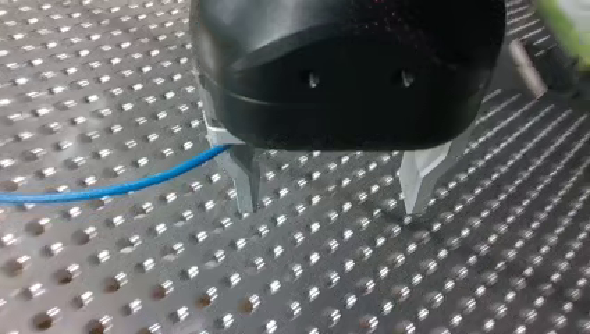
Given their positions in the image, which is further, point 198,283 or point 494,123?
point 494,123

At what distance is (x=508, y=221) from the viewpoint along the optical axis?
288mm

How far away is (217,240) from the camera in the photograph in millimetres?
214

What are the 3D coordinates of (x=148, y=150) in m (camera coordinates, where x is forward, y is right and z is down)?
(0.238, -0.085, -0.014)

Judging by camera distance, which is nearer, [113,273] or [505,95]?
[113,273]

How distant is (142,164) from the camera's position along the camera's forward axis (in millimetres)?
232

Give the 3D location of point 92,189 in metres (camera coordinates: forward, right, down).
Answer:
(0.212, -0.103, 0.007)

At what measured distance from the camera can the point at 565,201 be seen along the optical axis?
0.321 m

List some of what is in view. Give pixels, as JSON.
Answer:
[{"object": "blue cable", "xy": [105, 189]}]

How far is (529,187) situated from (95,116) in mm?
303

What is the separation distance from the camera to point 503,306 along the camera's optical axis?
0.237 metres

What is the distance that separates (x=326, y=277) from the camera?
217mm

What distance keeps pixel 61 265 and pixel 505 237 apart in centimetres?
25.4

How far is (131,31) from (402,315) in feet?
0.865

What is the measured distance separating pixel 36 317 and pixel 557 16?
704 mm

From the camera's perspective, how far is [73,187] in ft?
0.689

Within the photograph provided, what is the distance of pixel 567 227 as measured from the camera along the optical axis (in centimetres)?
30.0

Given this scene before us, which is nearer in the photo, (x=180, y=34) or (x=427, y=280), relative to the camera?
(x=427, y=280)
